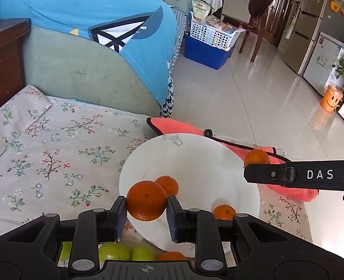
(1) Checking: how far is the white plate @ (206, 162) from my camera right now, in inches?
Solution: roughly 13.9 inches
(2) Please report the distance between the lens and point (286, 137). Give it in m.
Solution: roughly 1.214 metres
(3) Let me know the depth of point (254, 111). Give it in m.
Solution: roughly 1.350 metres
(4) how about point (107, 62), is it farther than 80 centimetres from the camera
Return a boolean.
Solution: false
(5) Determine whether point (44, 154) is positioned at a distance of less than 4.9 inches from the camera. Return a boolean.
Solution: false
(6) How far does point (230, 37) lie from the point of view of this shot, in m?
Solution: roughly 1.540 metres
